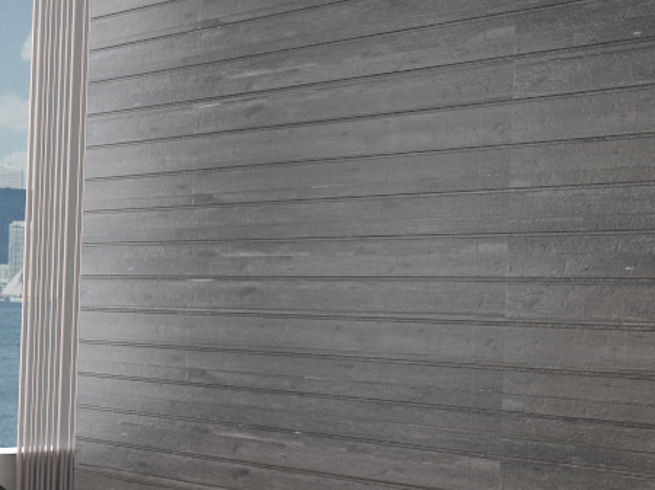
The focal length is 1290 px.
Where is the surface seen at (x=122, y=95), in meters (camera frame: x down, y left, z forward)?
(-0.57, 0.78, 4.91)

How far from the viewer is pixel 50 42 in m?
5.53

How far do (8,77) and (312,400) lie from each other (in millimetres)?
30931

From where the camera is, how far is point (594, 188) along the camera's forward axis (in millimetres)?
3513

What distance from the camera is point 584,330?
3501mm

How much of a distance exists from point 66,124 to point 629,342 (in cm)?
296

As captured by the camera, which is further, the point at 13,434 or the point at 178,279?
the point at 13,434

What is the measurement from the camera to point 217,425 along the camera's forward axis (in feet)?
14.6

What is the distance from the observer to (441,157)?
12.7 feet

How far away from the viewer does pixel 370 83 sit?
4072mm

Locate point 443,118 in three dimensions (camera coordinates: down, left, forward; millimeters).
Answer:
(-374, -341, 3871)

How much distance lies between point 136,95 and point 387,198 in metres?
1.31

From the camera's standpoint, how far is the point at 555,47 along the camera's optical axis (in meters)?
3.63

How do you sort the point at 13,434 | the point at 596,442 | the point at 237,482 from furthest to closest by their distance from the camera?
the point at 13,434
the point at 237,482
the point at 596,442

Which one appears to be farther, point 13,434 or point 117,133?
point 13,434

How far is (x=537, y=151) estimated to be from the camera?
3.64 meters

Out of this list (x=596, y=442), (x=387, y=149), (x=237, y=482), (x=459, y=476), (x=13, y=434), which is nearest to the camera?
(x=596, y=442)

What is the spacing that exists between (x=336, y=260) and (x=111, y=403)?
1.24 metres

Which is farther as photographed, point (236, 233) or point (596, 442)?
point (236, 233)

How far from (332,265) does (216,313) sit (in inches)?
22.4

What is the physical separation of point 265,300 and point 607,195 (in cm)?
131

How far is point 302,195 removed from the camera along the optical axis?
4238 mm

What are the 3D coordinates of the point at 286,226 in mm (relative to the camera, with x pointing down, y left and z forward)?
(-62, 138, 4278)
